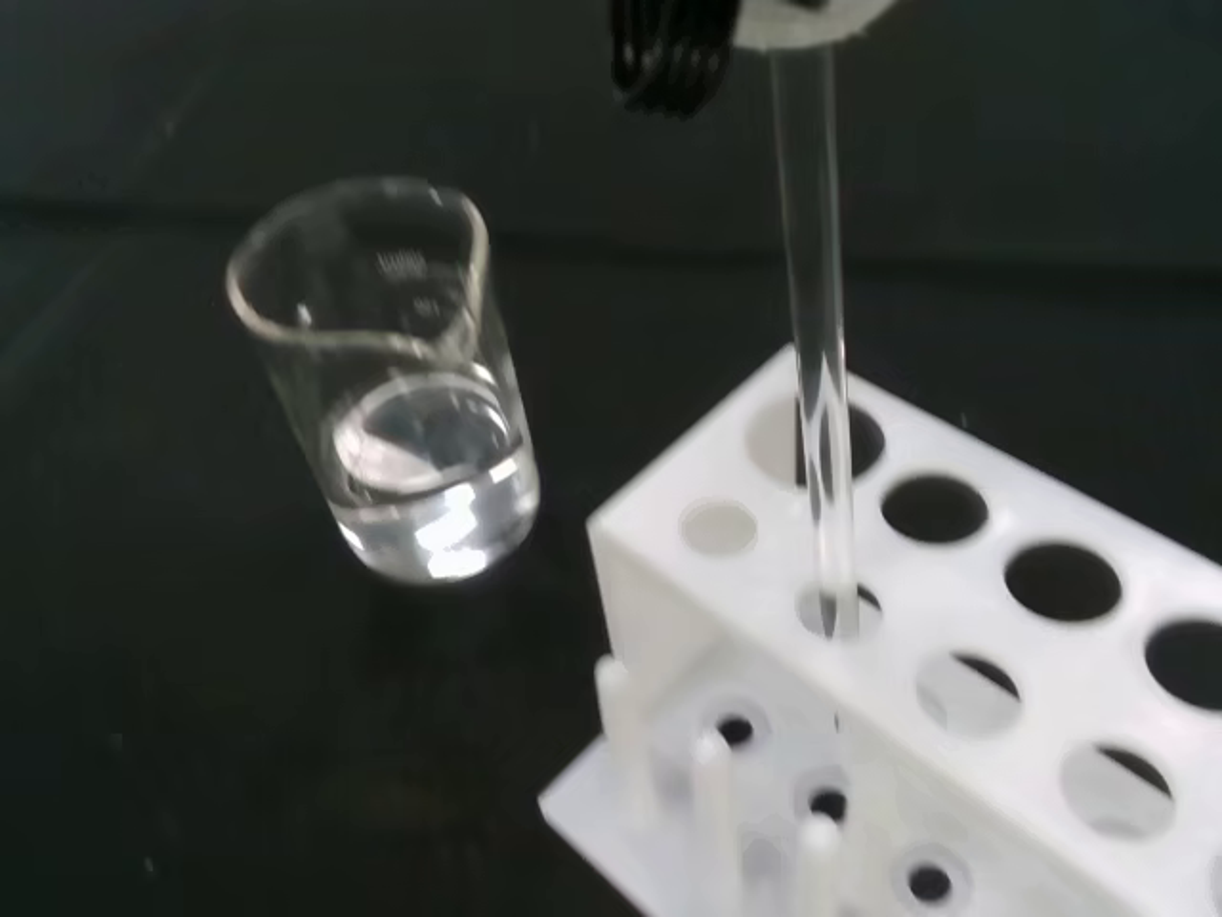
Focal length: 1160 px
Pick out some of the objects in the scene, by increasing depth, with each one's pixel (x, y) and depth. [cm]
1. white test tube rack: [638, 507]; 24.9 cm
2. glass beaker: [369, 308]; 34.7 cm

